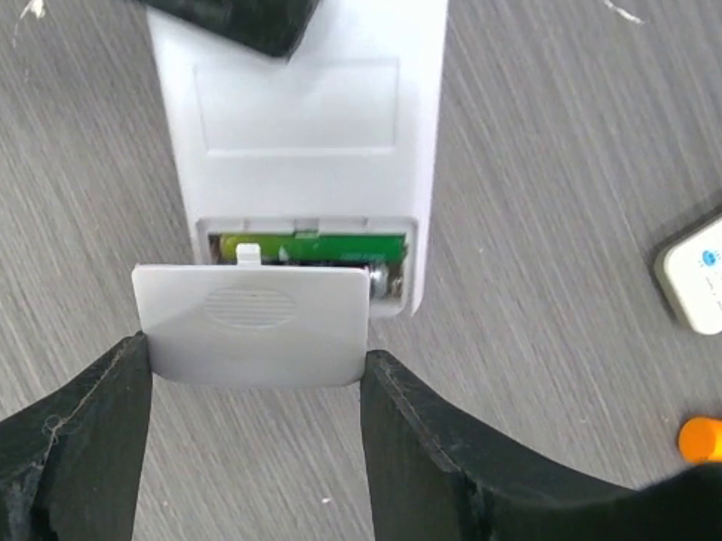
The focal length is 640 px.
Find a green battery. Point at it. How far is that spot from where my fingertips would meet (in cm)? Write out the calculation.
Where the fingertips would meet: pixel (255, 359), depth ≈ 14.9 cm
Green battery: pixel (303, 246), depth ≈ 13.8 cm
Ahead = object depth - fingertip depth = 13.8 - 14.9 = -1.1 cm
Right of the fingertips ≈ 1.0 cm
Down from the fingertips ≈ -2.5 cm
Straight-line distance = sqrt(ahead^2 + right^2 + down^2) = sqrt((-1.1)^2 + 1.0^2 + (-2.5)^2) = 2.9 cm
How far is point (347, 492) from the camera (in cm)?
31.6
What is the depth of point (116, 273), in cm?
29.7
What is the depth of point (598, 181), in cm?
33.1
